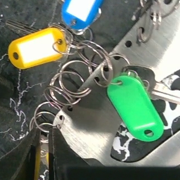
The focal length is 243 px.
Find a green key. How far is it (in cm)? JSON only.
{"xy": [134, 108], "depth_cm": 15.0}
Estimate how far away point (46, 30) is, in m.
0.16
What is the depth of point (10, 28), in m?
0.18
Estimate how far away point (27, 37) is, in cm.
17.2
